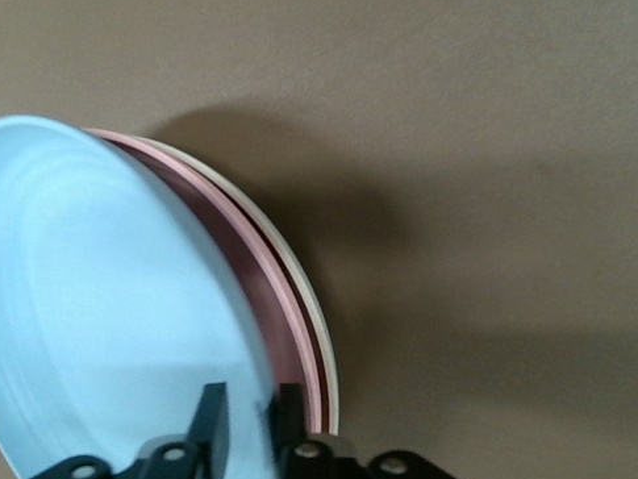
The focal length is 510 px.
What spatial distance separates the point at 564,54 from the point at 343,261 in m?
0.10

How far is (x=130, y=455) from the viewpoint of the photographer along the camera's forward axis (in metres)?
0.23

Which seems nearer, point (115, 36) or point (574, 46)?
point (574, 46)

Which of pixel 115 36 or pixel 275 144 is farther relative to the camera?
pixel 115 36

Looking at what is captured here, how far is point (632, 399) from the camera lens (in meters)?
0.17

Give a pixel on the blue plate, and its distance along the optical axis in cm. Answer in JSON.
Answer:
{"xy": [86, 304], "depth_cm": 21.6}

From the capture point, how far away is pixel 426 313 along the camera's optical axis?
187mm

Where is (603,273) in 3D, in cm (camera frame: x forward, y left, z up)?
(16.1, -8.7, -1.0)

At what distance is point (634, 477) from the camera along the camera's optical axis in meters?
0.17

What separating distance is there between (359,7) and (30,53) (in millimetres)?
176

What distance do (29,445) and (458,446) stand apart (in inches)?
7.62

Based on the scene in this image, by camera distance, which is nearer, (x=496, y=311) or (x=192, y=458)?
(x=192, y=458)

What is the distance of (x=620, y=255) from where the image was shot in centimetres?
15.8

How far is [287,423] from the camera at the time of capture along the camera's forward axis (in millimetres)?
135

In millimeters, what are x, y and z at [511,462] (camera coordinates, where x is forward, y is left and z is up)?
(186, -68, -79)

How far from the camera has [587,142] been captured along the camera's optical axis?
0.510 feet

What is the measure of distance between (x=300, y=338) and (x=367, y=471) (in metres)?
0.06

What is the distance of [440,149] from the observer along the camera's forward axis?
173 millimetres
